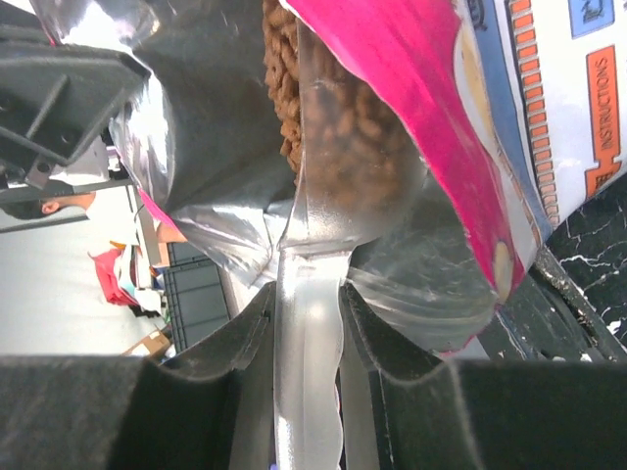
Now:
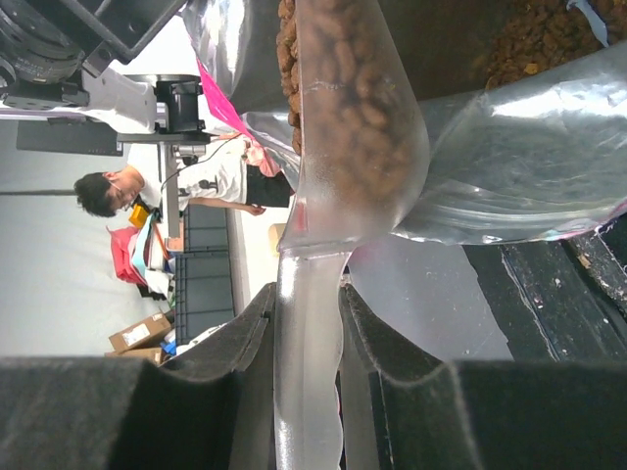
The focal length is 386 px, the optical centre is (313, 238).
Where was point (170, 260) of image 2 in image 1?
[158, 277]
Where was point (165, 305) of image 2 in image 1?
[160, 322]
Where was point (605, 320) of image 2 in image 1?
[552, 309]
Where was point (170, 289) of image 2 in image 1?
[163, 305]
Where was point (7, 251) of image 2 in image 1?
out of view
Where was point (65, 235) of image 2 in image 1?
[47, 268]
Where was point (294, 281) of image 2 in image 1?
moved
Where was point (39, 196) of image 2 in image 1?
[14, 232]
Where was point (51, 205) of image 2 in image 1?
[28, 240]
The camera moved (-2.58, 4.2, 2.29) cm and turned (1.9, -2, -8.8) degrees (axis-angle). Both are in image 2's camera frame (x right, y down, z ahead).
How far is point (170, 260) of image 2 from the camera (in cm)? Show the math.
In image 1: (158, 277)
Lens distortion: small
With the camera's turn undone = (158, 277) rotated by (-1.9, 2, 8.8) degrees = (168, 266)
Disparity in y = 266 − 260 = 6 px, too small to triangulate
Estimated depth ≈ 259.8 cm
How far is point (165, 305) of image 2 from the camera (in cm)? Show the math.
In image 1: (160, 322)
Lens distortion: small
With the camera's turn undone = (160, 322) rotated by (-1.9, 2, 8.8) degrees = (162, 311)
Disparity in y = 311 − 305 = 6 px, too small to triangulate
Estimated depth ≈ 262.9 cm
